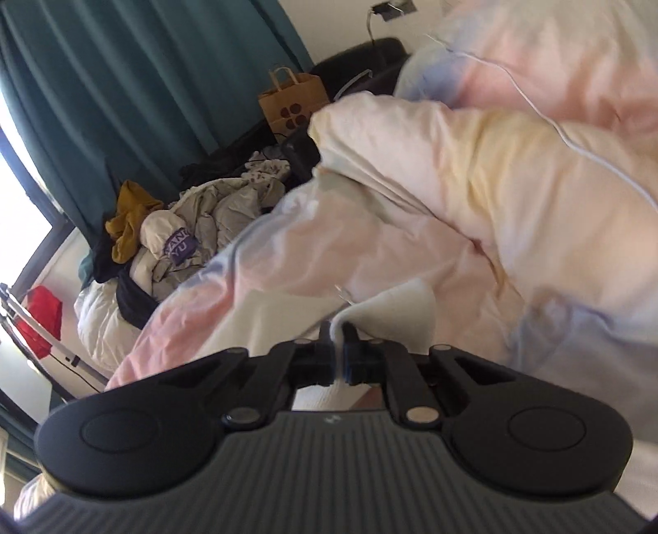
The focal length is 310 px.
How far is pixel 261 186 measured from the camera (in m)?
0.954

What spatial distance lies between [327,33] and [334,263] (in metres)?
1.429

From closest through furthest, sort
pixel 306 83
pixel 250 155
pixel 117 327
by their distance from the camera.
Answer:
pixel 117 327 < pixel 306 83 < pixel 250 155

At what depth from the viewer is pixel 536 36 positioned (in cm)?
24.7

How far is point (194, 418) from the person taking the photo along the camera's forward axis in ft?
0.171

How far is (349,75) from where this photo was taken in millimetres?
1132

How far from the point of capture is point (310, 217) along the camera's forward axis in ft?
1.200

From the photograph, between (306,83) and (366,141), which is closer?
(366,141)

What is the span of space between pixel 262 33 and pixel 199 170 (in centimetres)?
86.7

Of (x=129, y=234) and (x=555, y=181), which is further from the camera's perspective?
(x=129, y=234)

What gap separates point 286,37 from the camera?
51.88 inches

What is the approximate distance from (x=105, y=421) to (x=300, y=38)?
70.46 inches

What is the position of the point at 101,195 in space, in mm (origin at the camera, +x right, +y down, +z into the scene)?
(-959, -249, 974)

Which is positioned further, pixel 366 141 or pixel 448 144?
pixel 366 141

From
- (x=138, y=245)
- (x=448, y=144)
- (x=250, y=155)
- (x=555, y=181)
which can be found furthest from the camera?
(x=250, y=155)

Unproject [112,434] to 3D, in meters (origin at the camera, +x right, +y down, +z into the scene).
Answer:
(-0.044, 0.036, 0.041)

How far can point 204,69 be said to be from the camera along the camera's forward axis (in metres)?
1.156

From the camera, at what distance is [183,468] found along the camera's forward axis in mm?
38

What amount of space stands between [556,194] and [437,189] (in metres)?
0.148

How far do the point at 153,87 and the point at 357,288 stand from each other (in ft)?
4.535

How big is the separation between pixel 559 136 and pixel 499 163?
6.5 cm

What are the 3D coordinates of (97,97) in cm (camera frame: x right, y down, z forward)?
(-102.2, -68.4, 88.3)

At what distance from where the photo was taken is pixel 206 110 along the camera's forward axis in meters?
1.221
